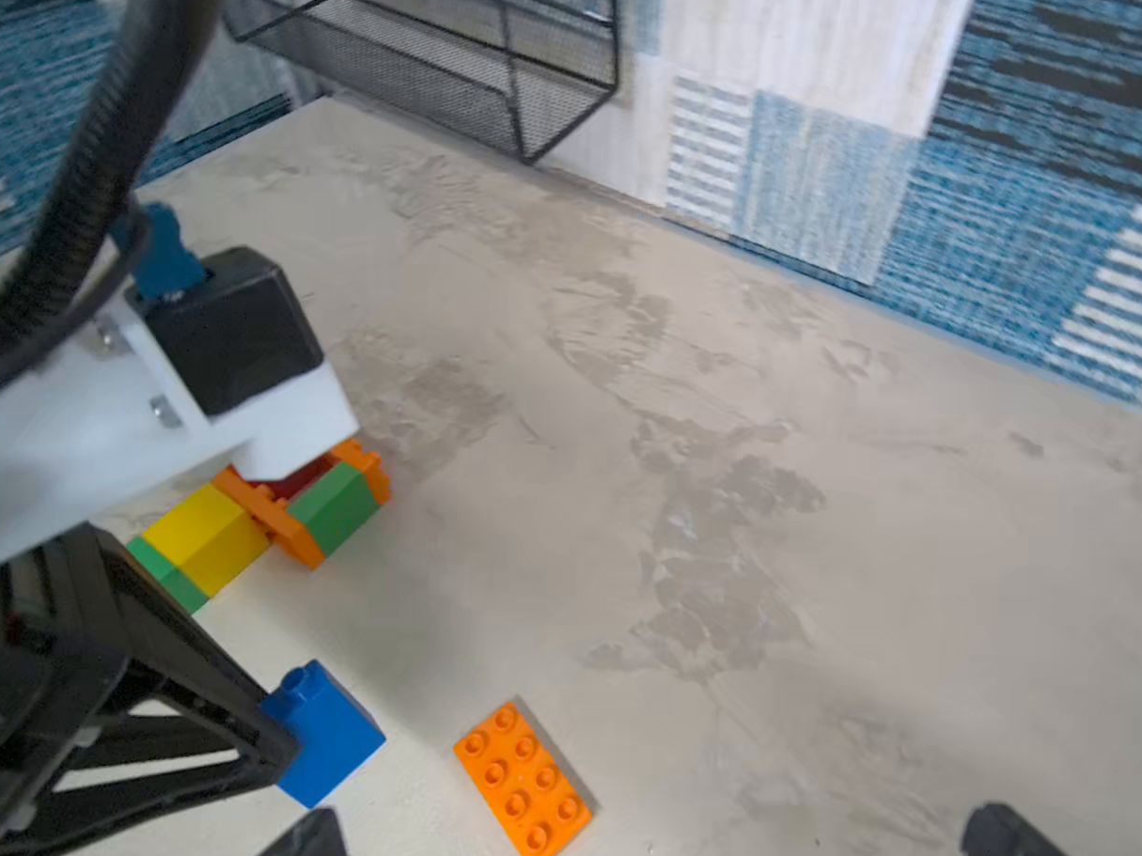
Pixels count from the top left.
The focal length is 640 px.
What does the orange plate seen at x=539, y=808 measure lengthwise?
0.064 metres
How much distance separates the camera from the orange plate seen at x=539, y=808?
0.282 metres
